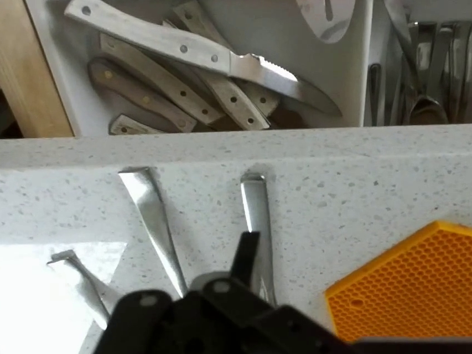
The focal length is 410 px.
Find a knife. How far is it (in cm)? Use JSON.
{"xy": [184, 46], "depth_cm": 30.6}
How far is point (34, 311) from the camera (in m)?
0.31
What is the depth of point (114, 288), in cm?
29.5
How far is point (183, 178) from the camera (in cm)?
23.9
